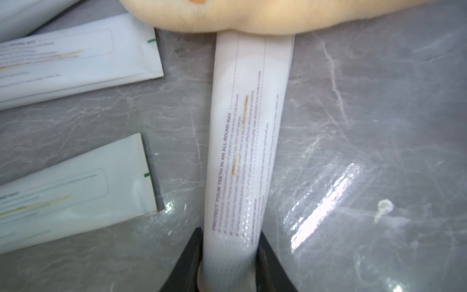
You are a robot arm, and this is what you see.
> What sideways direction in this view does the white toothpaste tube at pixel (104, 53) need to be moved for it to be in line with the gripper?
right
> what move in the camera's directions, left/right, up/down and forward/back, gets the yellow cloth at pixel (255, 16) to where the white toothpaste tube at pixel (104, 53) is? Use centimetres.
left 9.0 cm, down 0.5 cm and forward 2.3 cm
